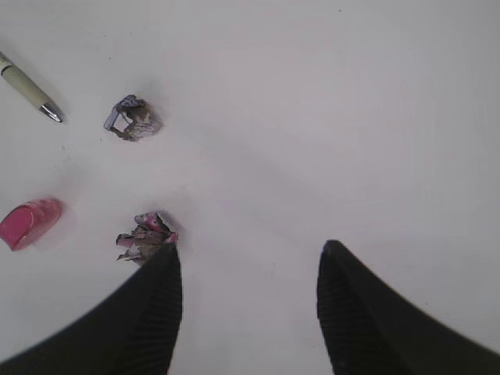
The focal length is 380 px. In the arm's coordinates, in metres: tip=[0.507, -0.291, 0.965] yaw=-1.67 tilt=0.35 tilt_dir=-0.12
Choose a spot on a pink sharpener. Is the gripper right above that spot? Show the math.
Pink sharpener: at (33, 218)
Spot straight below the gripper: (241, 187)
Offset right in the image: about -0.140 m
Offset up in the image: about -0.017 m
Image right, in the arm's axes = (cos(yaw), sin(yaw)) = (cos(-1.67), sin(-1.67)) = (-0.099, -0.995)
Image up, in the arm's axes = (-sin(yaw), cos(yaw)) = (0.995, -0.099)
Move = offset right * image right + offset up * image up = -0.140 * (-0.099, -0.995) + (-0.017) * (0.995, -0.099) = (-0.003, 0.141) m
New position = tip + move = (0.507, -0.291) + (-0.003, 0.141) = (0.504, -0.150) m
Length of the move = sqrt((-0.003)^2 + 0.141^2) = 0.141 m
Lined up (within 0.02 m)? 0.141 >= 0.02, so no
